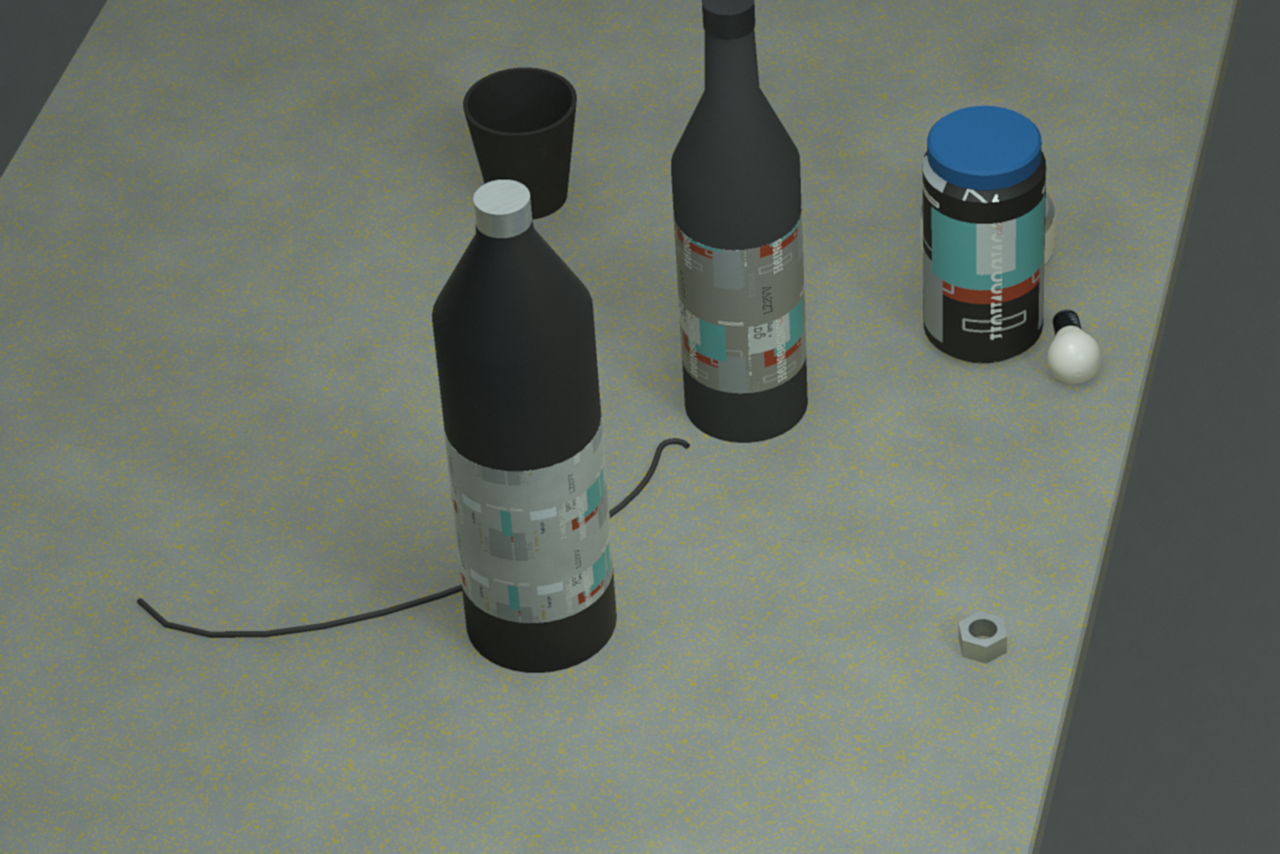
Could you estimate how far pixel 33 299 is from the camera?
257.1cm

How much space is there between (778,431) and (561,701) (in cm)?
25.6

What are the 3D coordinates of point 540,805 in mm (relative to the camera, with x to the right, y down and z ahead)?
(-55, 209, 2210)

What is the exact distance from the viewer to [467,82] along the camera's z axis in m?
2.725

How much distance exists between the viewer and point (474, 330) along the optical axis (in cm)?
213.7

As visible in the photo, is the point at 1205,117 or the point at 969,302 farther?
the point at 1205,117

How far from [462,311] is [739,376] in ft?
0.983

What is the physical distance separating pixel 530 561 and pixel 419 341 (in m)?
0.325

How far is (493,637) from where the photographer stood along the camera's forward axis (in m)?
2.281

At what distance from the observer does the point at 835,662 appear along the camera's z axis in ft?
7.488

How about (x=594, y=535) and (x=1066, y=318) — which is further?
(x=1066, y=318)

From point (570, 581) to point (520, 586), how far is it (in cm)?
2.8

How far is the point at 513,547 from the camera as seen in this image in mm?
2225

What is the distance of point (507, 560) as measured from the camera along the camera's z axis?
2233 mm

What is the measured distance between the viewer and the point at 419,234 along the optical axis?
260.1 centimetres

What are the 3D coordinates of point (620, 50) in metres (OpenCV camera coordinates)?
(-0.013, -0.259, 2.743)

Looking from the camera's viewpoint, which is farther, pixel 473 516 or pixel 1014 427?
pixel 1014 427
